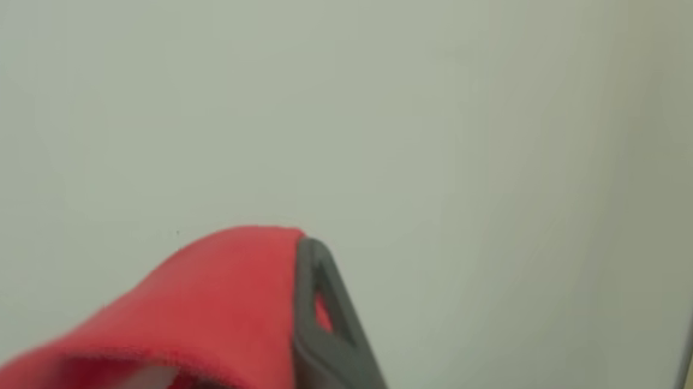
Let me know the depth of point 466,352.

37.5 inches

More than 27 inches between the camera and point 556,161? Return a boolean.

true

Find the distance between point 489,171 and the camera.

35.7 inches

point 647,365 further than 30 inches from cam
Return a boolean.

true

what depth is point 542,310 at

40.4 inches

